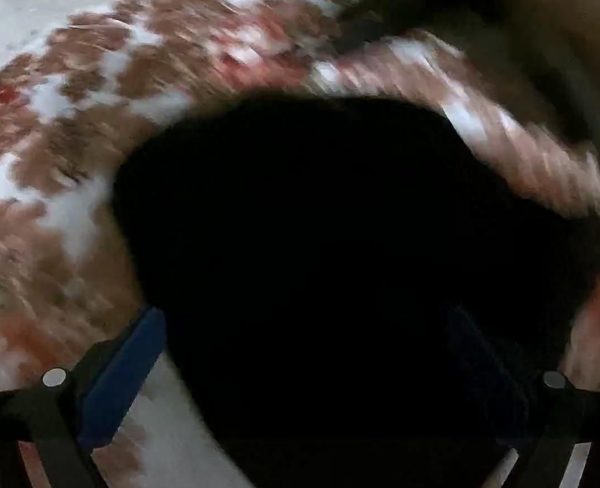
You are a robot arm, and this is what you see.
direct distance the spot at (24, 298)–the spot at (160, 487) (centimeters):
21
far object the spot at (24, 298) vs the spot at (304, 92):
spot at (304, 92)
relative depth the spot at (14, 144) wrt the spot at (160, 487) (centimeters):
20
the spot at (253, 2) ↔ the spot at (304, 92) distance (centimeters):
36
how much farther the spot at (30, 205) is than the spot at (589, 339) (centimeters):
9
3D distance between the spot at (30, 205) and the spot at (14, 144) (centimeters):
17
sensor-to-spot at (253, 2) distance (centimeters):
60
